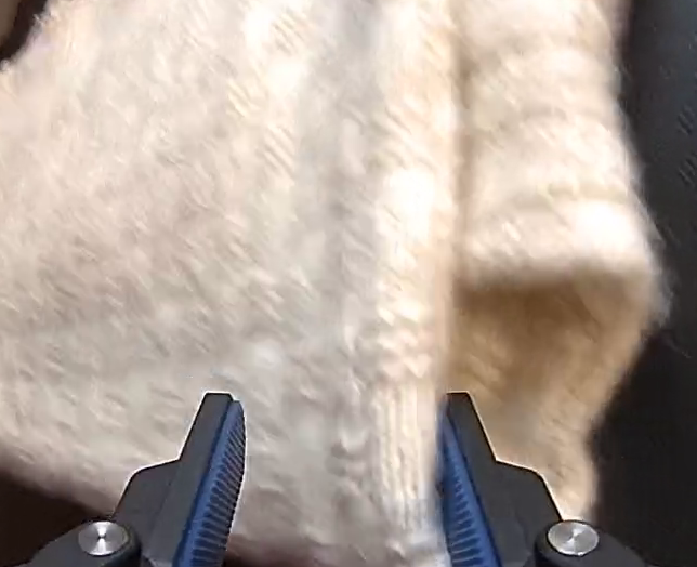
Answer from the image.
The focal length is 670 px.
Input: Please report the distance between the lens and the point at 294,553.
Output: The point at 294,553 sits about 13.2 centimeters away.
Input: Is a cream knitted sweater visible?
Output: yes
